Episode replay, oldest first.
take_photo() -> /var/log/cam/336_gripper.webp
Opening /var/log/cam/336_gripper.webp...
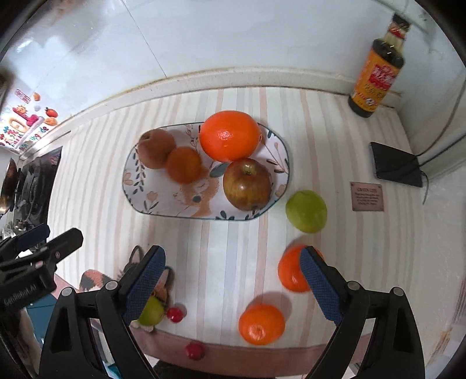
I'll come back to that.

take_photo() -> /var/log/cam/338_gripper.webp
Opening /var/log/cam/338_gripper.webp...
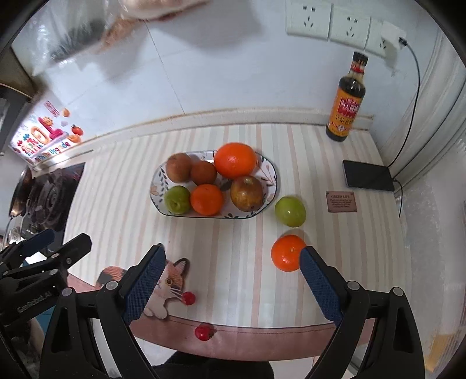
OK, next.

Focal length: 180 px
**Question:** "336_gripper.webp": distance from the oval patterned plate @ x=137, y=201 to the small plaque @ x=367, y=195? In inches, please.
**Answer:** 15.3 in

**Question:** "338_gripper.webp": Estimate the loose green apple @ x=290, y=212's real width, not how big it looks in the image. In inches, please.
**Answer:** 2.3 in

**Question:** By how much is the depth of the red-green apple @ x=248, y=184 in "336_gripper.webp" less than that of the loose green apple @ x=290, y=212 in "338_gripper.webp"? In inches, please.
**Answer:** 3.8 in

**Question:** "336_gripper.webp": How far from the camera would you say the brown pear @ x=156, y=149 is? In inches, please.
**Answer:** 9.6 in

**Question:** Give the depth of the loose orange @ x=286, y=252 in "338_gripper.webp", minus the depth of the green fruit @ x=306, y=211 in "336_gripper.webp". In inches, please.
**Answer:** 2.6 in

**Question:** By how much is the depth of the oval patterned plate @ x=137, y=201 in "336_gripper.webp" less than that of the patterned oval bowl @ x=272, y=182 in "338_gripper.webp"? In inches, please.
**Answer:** 3.2 in

